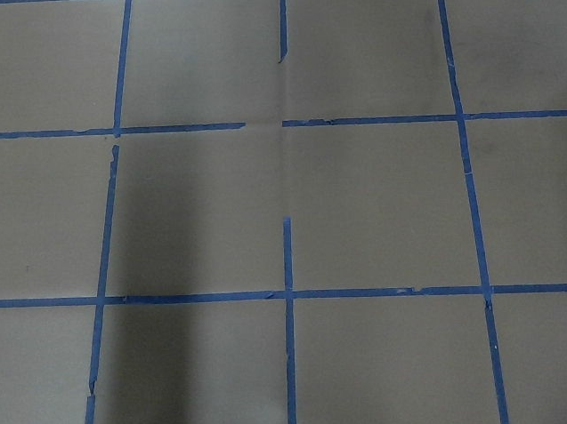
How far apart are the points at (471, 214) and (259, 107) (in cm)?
32.6
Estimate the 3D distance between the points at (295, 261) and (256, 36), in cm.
35.1
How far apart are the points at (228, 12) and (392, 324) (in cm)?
51.9
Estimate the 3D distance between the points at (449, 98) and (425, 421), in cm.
42.7
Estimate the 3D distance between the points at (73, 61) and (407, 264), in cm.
57.1
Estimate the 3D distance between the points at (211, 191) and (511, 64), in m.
0.470
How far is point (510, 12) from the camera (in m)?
0.940
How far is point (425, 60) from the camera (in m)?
0.912
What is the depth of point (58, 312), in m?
0.794
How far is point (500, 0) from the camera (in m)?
0.948
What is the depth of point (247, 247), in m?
0.812
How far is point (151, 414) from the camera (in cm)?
73.9
